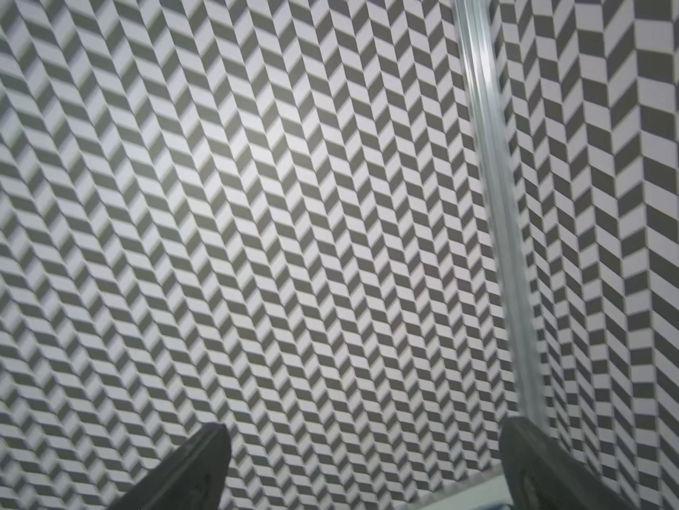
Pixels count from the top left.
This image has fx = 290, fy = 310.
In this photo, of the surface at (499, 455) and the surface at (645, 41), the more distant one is the surface at (499, 455).
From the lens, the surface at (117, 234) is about 15.2 inches away.
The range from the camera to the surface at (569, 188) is 13.0 inches.
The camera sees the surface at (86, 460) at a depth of 17.0 inches.
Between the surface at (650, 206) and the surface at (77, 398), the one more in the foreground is the surface at (650, 206).
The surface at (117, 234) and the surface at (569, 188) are 22.4 inches apart.
